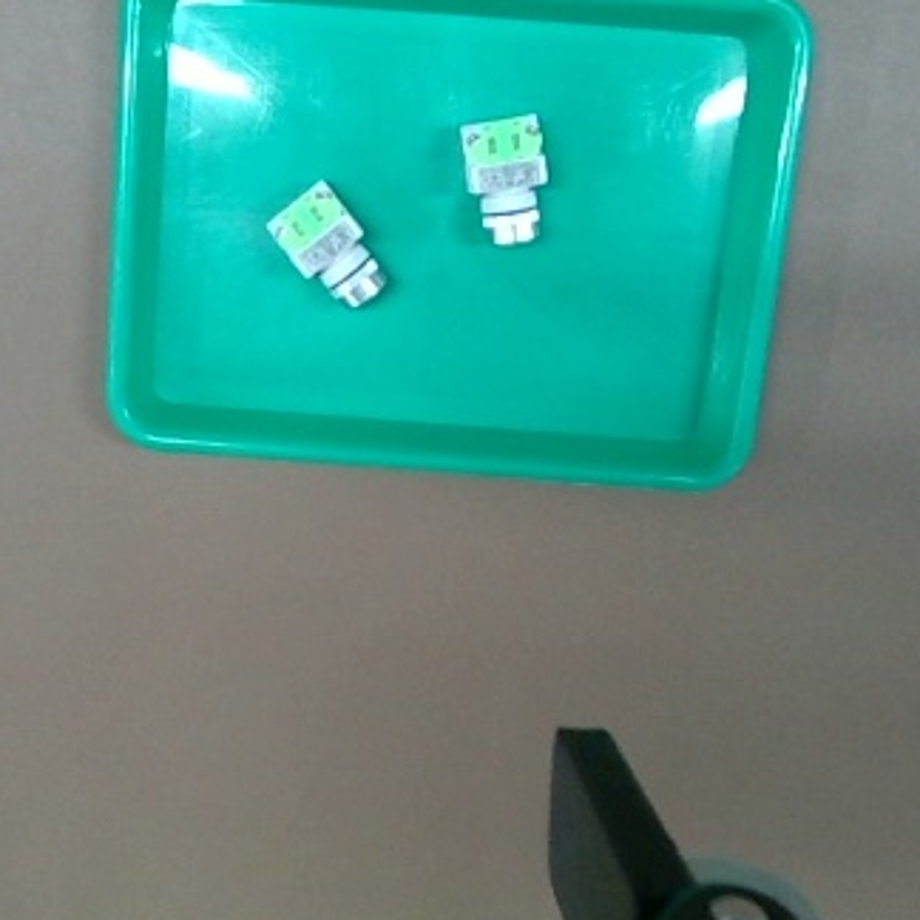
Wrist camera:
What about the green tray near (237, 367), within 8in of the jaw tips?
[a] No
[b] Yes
a
